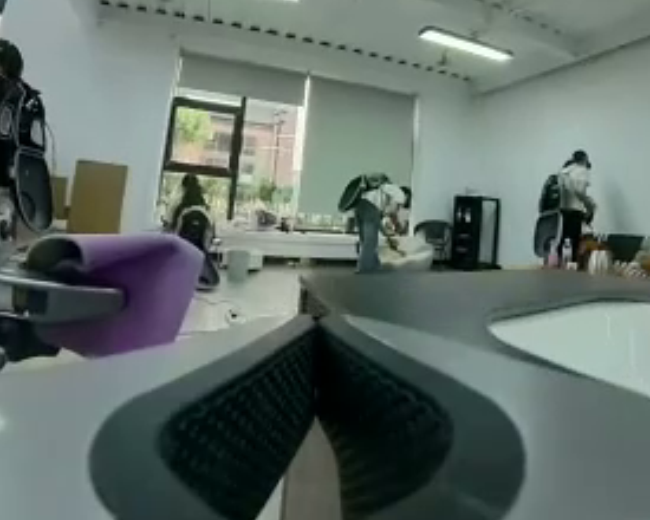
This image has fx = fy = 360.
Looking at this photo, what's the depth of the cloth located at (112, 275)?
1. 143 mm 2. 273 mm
2. 273 mm
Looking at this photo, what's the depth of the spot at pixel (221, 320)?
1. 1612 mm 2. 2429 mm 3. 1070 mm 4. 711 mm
2. 2429 mm
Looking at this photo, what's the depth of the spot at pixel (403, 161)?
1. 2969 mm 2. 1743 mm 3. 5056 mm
3. 5056 mm
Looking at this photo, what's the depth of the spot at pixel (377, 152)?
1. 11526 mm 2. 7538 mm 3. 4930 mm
3. 4930 mm
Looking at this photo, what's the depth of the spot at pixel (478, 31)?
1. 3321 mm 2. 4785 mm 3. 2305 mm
1. 3321 mm
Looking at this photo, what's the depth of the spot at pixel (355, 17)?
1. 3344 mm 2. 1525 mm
1. 3344 mm
